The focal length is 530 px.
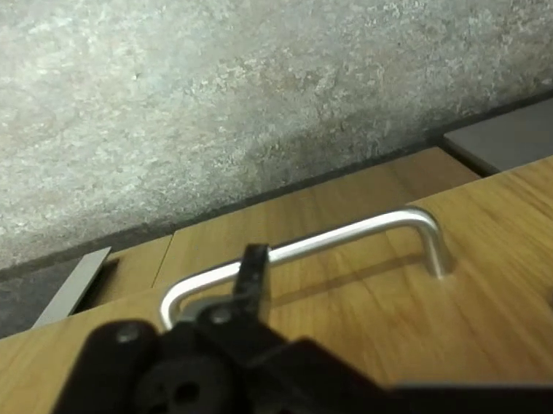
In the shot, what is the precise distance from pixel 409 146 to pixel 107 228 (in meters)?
0.610

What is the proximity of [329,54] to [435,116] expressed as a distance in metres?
0.228

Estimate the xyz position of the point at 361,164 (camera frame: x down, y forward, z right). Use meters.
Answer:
(-0.081, 1.011, 0.162)

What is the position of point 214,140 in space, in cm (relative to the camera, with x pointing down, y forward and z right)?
(-12.6, 100.3, -11.5)

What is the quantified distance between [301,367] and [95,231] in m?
1.046

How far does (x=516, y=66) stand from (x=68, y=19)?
2.622ft

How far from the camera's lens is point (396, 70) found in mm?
951

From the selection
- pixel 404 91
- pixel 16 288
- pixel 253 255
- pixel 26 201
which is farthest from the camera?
pixel 26 201

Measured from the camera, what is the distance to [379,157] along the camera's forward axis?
1005 millimetres

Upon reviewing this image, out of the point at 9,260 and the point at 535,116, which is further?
the point at 9,260

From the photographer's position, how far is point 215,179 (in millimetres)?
1030

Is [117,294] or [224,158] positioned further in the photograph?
[224,158]

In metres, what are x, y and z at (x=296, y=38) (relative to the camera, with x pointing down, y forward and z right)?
(-0.299, 0.940, 0.035)

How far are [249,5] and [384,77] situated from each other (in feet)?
0.888

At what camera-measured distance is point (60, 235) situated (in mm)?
1075

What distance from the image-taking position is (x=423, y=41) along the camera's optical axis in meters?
0.934

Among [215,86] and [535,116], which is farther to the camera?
[215,86]

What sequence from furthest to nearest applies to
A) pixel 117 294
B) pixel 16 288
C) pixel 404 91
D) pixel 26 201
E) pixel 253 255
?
pixel 26 201 → pixel 404 91 → pixel 16 288 → pixel 117 294 → pixel 253 255

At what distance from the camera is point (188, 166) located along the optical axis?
1.022m

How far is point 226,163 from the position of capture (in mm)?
1018

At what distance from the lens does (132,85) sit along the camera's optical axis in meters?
0.976

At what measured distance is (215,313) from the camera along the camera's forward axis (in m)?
0.116

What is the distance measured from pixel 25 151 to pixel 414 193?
0.725 metres
